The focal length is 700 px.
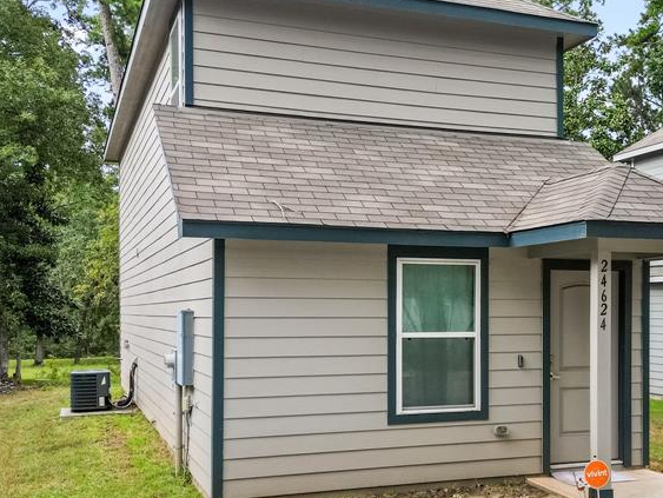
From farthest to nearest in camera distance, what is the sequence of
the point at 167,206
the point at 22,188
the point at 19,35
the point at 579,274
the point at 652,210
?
the point at 19,35
the point at 22,188
the point at 167,206
the point at 579,274
the point at 652,210

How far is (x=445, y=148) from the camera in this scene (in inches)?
293

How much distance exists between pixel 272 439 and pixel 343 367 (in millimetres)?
842

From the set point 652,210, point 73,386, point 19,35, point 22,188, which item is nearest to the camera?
point 652,210

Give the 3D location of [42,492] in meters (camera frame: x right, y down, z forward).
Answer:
(-2.66, 2.28, 6.67)

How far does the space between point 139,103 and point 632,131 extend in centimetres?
1753

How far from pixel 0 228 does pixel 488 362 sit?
1545 cm

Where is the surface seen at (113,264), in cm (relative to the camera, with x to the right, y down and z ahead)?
(-674, 55, 2292)

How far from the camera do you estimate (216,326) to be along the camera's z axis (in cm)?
574

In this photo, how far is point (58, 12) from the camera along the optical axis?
25.7 metres

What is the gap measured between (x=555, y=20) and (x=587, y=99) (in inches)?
623

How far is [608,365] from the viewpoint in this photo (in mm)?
5521

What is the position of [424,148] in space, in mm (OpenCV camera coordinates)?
(979, -1027, 7358)

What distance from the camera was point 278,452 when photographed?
19.1 feet

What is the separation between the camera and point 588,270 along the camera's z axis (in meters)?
6.71

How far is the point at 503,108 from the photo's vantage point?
8.03 metres

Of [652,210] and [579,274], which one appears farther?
[579,274]

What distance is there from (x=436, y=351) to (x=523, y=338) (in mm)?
882

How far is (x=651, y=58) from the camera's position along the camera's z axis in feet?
71.6

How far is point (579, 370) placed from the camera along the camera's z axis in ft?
22.0

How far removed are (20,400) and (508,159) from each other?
11312 millimetres

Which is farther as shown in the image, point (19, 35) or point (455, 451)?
point (19, 35)

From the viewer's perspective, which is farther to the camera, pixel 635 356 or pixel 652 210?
pixel 635 356
